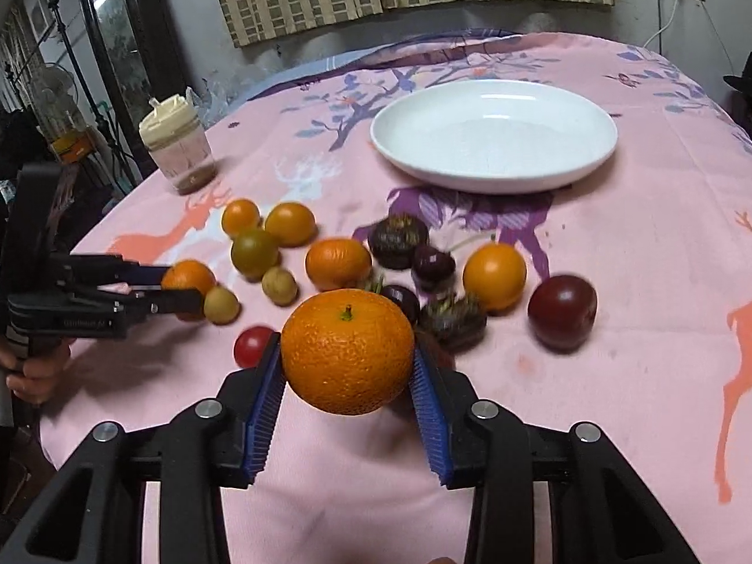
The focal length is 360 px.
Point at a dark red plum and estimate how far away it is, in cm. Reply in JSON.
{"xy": [562, 312], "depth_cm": 15.2}
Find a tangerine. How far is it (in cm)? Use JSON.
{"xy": [347, 350], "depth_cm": 10.1}
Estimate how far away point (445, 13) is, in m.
0.991
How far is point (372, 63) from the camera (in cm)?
64.4
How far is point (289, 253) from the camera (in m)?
0.290
